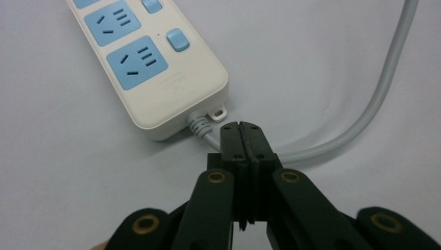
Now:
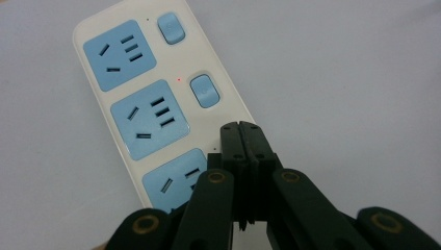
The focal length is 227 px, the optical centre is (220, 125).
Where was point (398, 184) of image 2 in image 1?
[301, 68]
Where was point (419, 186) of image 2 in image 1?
[316, 69]
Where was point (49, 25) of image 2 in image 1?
out of view
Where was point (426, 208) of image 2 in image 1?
[322, 82]
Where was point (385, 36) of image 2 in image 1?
out of view
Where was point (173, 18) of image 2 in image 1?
out of view
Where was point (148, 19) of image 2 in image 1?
out of view
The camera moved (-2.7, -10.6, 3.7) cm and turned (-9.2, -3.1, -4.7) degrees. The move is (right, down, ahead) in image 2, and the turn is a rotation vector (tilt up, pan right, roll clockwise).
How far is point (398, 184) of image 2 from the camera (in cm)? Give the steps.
Same point in image 1: (301, 68)
Lens distortion: small
With the camera's turn undone = (301, 68) rotated by (9.2, 3.1, 4.7) degrees = (326, 34)
Disparity in y = 34 - 184 = -150 px
Pixels from centre = 34 - 125 = -91 px
Depth = (focal length * move down - pixels from centre * move ahead) / disparity = (227 * (-10.6) - (-91) * 3.7) / (-150) = (-2406.2 - (-336.7)) / (-150) = -2069.5 / (-150) = 13.8 cm
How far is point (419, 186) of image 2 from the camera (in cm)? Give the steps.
Same point in image 1: (316, 69)
Lens distortion: small
With the camera's turn undone = (316, 69) rotated by (9.2, 3.1, 4.7) degrees = (343, 36)
Disparity in y = 36 - 186 = -150 px
Pixels from centre = 36 - 125 = -89 px
Depth = (focal length * move down - pixels from centre * move ahead) / disparity = (227 * (-10.6) - (-89) * 3.7) / (-150) = (-2406.2 - (-329.3)) / (-150) = -2076.9 / (-150) = 13.8 cm
